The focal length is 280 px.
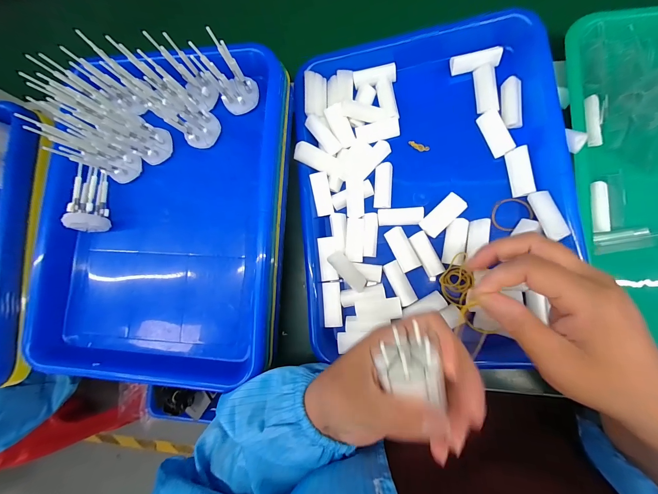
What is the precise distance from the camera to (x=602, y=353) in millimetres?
154

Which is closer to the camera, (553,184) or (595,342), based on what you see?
(595,342)

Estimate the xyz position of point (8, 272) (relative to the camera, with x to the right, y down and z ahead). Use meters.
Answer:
(-0.354, 0.029, 0.313)

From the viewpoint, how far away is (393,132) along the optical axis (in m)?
0.305

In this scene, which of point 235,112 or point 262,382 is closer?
point 262,382

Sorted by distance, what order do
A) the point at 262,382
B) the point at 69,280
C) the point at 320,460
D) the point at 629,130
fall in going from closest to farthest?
1. the point at 320,460
2. the point at 262,382
3. the point at 629,130
4. the point at 69,280

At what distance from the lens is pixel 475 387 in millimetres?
169

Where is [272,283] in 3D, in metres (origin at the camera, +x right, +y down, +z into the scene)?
(-0.055, 0.035, 0.273)

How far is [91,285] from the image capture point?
312 millimetres

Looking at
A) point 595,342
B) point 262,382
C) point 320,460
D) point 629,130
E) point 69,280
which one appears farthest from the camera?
point 69,280

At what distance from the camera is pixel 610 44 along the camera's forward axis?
266 mm

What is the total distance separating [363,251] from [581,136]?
0.219 metres

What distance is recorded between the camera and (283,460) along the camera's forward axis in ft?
0.717

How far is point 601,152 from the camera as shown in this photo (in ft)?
0.900

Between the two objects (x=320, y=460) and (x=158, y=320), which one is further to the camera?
(x=158, y=320)

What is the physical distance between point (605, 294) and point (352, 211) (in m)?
0.200

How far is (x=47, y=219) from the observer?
29.5 centimetres

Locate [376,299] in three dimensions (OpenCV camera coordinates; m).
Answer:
(0.048, 0.053, 0.289)

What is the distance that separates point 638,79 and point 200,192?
1.453 ft

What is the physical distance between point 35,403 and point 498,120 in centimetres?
108.0

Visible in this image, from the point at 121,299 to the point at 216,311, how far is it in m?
0.108

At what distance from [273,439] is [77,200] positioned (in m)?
0.298

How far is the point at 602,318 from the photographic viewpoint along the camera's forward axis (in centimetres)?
15.2
